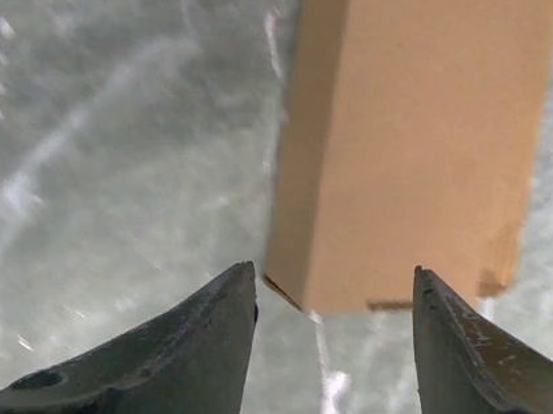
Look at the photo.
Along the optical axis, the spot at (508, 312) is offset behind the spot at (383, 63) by 12.4cm.
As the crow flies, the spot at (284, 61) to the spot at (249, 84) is 1.9cm.
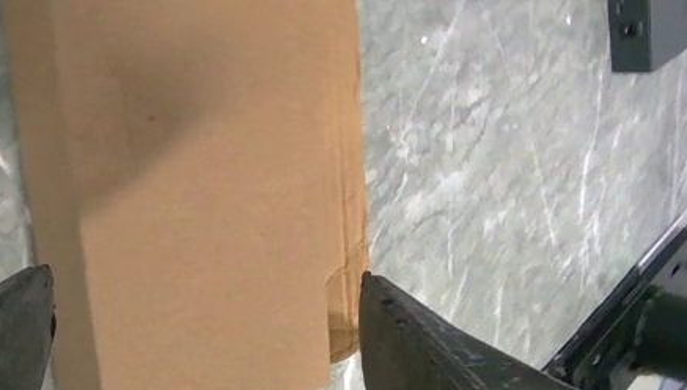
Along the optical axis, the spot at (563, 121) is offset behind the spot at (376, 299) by 32.1cm.
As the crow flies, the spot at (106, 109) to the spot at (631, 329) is 46.7cm.
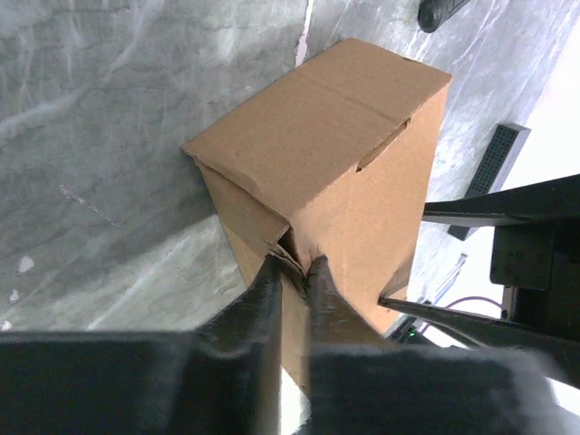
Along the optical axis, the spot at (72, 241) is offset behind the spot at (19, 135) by 2.3cm.
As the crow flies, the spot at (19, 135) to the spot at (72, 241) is 3.5cm.
